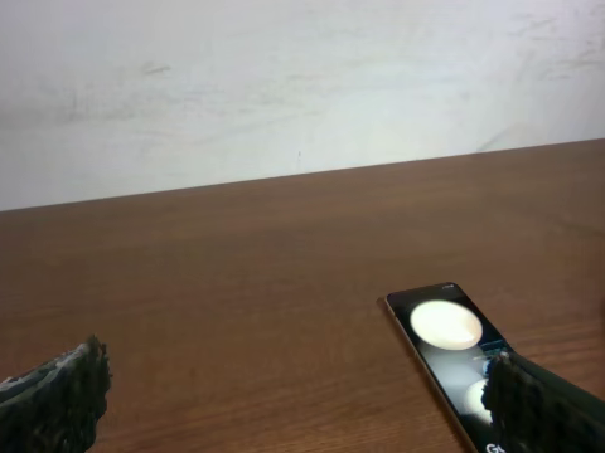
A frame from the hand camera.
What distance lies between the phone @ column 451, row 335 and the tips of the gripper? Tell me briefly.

Roughly 261 mm.

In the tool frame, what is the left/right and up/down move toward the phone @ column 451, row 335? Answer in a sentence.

Go 116 mm right and 147 mm down.

